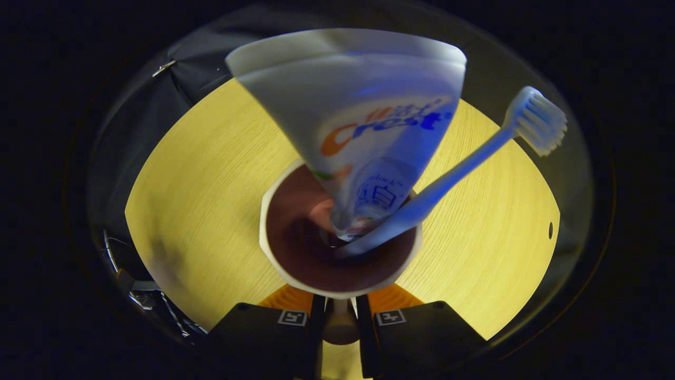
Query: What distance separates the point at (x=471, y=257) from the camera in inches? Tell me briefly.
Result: 6.0 in.
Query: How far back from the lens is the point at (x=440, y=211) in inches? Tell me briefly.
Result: I'd estimate 6.8 in.
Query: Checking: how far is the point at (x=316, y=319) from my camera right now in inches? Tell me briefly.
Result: I'd say 2.5 in.
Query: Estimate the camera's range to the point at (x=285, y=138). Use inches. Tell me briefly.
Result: It's about 8.1 in away.
